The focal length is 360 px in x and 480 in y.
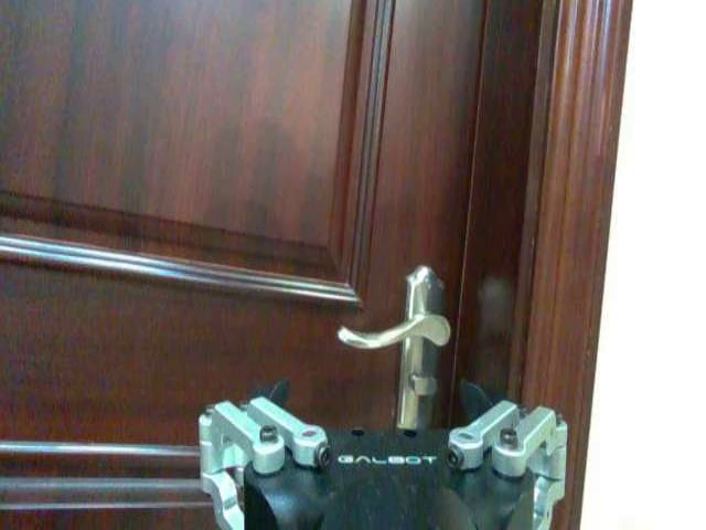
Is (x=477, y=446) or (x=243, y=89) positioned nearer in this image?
(x=477, y=446)

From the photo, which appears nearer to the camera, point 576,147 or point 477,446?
point 477,446

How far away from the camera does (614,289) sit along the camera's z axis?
1.194ft

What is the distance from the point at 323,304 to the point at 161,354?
0.168 meters

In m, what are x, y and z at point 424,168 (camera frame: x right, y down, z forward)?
(0.078, -0.088, 0.417)

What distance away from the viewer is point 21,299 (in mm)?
330

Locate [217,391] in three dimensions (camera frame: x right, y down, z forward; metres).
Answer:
(-0.145, 0.096, 0.372)

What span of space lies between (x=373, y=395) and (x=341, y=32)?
1.002 ft

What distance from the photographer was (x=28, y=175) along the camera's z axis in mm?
327

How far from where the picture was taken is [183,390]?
36.5cm

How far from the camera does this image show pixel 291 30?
14.91 inches

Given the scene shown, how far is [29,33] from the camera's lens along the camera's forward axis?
324mm

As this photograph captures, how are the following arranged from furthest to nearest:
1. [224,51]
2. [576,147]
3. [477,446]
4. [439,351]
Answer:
[439,351] → [224,51] → [576,147] → [477,446]

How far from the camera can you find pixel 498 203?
0.380 metres

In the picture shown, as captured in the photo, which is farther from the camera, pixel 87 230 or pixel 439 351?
pixel 439 351

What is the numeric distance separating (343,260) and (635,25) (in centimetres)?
35.1

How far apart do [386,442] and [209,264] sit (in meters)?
0.295

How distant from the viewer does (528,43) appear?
0.361 m

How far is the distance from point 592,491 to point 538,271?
0.621 feet

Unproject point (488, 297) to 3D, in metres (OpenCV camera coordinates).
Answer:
(0.140, 0.023, 0.380)

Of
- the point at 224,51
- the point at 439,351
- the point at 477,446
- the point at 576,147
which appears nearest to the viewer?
the point at 477,446

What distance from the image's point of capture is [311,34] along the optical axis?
38.4 cm

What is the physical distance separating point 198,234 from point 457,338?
0.981 ft
